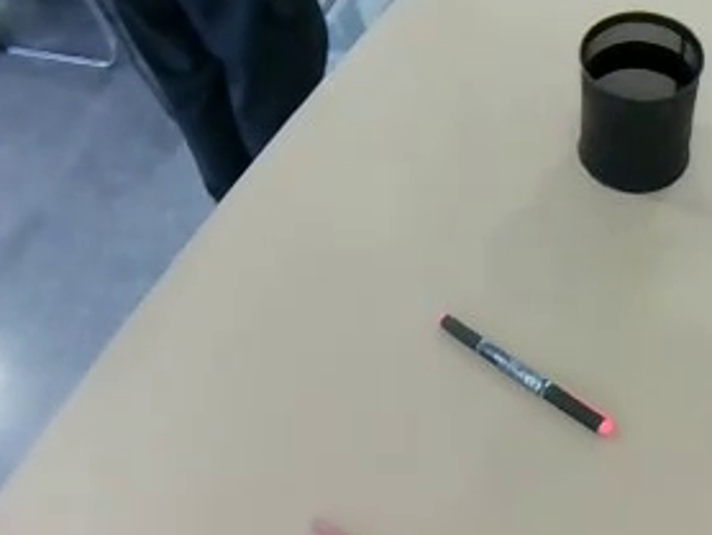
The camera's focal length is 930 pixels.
(1) Guess how far pixel (224, 108) is from the lens. [meters] Just the number.
Solution: 1.52
(2) How far off is pixel (167, 247) from pixel (331, 236), in meters? Just the number.
Solution: 1.29
(3) 0.9 m — is pixel (331, 236) closer than that to the camera? Write 1 for yes and 0 for no.
Solution: 1
